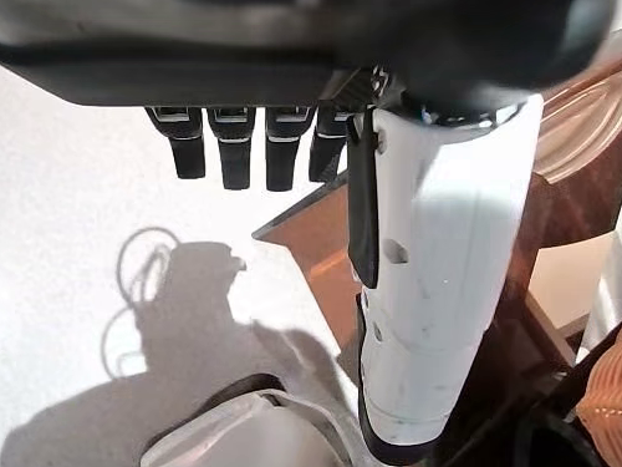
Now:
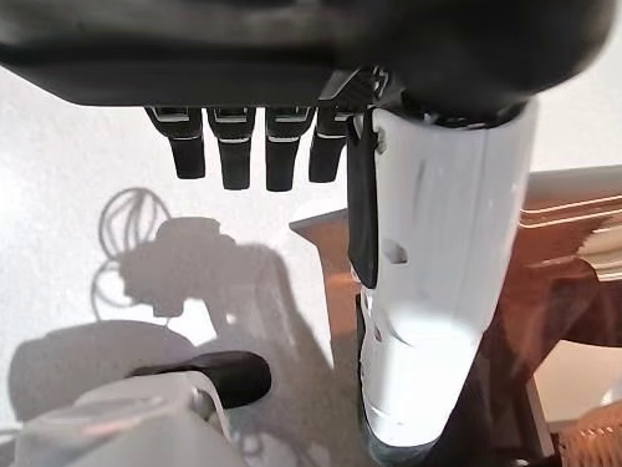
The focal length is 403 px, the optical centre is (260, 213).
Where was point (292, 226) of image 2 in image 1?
[256, 237]
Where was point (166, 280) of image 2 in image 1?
[150, 339]
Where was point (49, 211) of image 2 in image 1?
[4, 316]
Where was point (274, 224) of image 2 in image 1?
[237, 242]
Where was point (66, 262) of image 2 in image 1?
[40, 361]
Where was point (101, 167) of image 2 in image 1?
[43, 251]
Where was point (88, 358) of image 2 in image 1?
[98, 448]
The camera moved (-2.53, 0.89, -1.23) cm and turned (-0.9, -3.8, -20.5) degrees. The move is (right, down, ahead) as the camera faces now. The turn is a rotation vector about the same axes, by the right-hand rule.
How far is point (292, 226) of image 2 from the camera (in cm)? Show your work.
Same point in image 1: (256, 237)
Lens distortion: small
Corrected for the turn = (256, 237) rotated by (0.9, 3.8, 20.5) degrees = (275, 233)
Parallax in x = 275 - 292 = -17 px
Pixels from centre = 275 - 260 = 15 px
Depth = (focal length * move right - pixels from centre * move ahead) / parallax = (403 * (-2.53) - 15 * (-1.23)) / (-17) = (-1019.59 - (-18.45)) / (-17) = -1001.14 / (-17) = 58.9 cm
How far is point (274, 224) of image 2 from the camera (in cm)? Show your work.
Same point in image 1: (237, 242)
Lens distortion: small
Corrected for the turn = (237, 242) rotated by (0.9, 3.8, 20.5) degrees = (256, 231)
Parallax in x = 256 - 274 = -18 px
Pixels from centre = 256 - 260 = -4 px
Depth = (focal length * move right - pixels from centre * move ahead) / parallax = (403 * (-2.53) - (-4) * (-1.23)) / (-18) = (-1019.59 - 4.92) / (-18) = -1024.51 / (-18) = 56.9 cm
